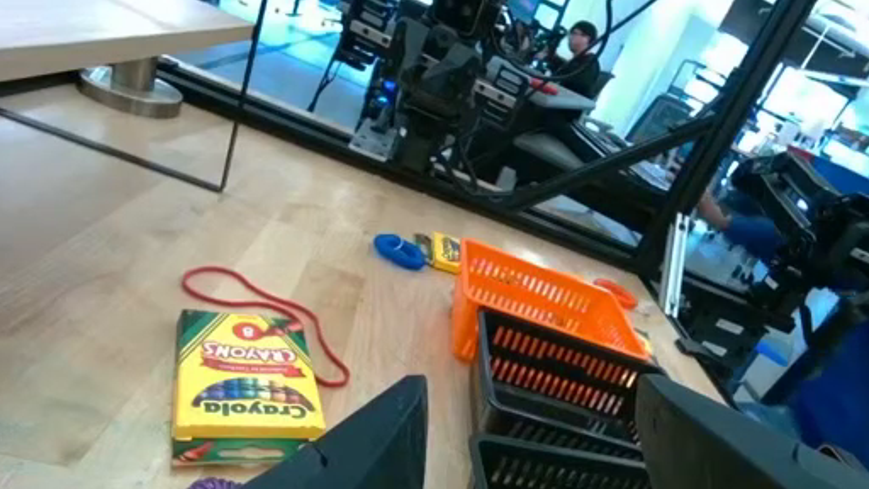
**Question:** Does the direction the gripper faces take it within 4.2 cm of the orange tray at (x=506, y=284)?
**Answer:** no

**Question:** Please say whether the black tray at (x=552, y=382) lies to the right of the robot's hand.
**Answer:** yes

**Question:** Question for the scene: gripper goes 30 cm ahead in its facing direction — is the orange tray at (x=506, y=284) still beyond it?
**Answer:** yes

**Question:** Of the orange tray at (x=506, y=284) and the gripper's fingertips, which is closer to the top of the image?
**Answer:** the orange tray at (x=506, y=284)

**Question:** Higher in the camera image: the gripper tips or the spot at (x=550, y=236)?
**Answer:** the spot at (x=550, y=236)

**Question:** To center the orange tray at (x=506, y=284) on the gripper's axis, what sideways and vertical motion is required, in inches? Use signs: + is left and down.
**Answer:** [-0.5, 4.1]

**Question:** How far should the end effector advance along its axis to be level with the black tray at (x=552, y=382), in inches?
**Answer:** 10.6

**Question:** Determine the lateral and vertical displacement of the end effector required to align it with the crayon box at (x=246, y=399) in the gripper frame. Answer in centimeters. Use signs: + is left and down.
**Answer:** [13.4, 9.5]

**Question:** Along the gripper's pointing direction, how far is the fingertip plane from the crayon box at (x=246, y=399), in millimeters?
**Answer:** 157

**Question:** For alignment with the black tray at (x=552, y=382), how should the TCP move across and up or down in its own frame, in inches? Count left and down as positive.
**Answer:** [-1.7, 5.7]

